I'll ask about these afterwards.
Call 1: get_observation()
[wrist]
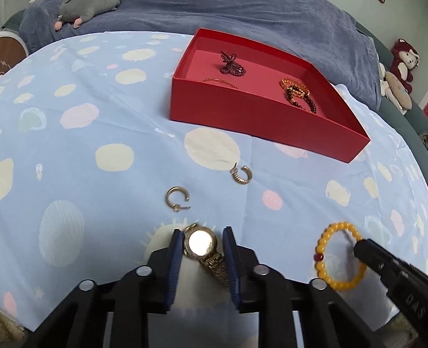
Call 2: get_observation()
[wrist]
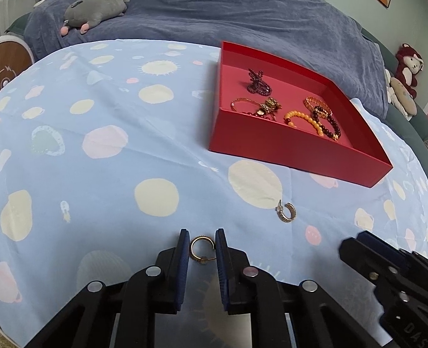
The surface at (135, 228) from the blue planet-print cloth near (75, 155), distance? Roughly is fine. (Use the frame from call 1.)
9 cm
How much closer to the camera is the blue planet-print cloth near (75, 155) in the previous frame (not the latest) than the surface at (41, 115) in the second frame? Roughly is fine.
3 cm
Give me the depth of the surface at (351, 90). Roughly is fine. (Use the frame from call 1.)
85 cm
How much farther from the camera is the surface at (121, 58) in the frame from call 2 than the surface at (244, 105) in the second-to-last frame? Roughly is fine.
12 cm
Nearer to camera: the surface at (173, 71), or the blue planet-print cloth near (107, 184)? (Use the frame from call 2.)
the blue planet-print cloth near (107, 184)
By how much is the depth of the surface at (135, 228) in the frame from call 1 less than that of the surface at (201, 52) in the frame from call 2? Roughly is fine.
24 cm
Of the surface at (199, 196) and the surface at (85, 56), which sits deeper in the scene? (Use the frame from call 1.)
the surface at (85, 56)
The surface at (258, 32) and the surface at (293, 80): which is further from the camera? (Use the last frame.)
the surface at (258, 32)
